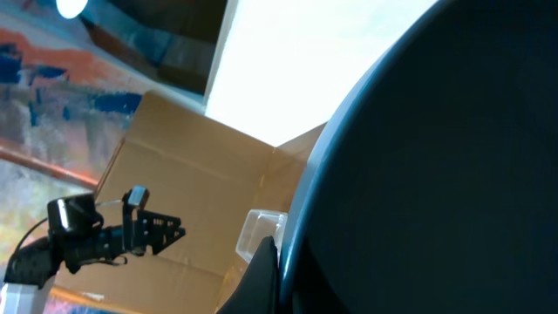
measured distance the spot at (178, 290) to the spot at (331, 17) (mm): 1118
estimated depth of the spot at (241, 135) (mm): 1299
the spot at (27, 294) z-depth (mm): 477
shallower of the spot at (129, 82) and the spot at (331, 17): spot at (331, 17)
the spot at (44, 30) → the spot at (241, 135) length (mm): 848
the spot at (129, 82)–the spot at (27, 294) distance (mm): 871
the spot at (61, 52) distance from viewpoint (mm): 1073
lens-to-spot at (178, 290) distance (mm): 1122
